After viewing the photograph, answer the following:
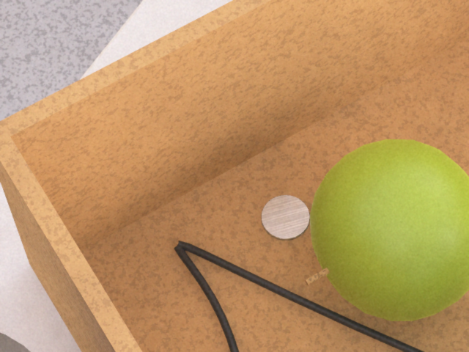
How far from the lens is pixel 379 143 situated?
0.607m

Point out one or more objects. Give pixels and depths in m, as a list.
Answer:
- coin [285,218]: 0.658 m

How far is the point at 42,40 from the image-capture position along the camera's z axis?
5.110 ft

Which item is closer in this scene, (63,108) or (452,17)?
(63,108)

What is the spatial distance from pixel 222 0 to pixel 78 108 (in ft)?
0.578

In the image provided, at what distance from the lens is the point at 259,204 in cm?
66.3

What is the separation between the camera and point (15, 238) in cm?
66.2

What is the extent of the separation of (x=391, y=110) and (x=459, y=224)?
4.37 inches

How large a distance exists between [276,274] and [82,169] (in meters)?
0.103

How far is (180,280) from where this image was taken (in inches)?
25.49

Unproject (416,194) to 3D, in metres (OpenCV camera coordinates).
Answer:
(0.070, 0.007, 0.582)

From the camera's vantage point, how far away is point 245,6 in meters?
0.571

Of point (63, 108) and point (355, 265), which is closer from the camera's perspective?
point (63, 108)

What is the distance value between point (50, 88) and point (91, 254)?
89.4 cm

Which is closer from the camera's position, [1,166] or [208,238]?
[1,166]

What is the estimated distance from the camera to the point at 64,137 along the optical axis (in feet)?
1.869

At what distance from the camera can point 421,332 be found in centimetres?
63.4

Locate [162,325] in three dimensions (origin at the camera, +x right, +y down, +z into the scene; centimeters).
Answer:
(-3.0, 6.3, 63.8)
